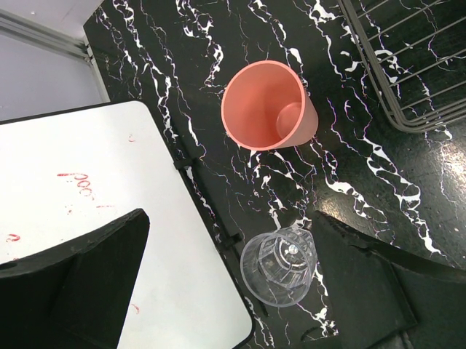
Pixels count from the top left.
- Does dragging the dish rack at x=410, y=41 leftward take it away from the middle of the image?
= no
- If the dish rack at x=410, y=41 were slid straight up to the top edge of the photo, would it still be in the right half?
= yes
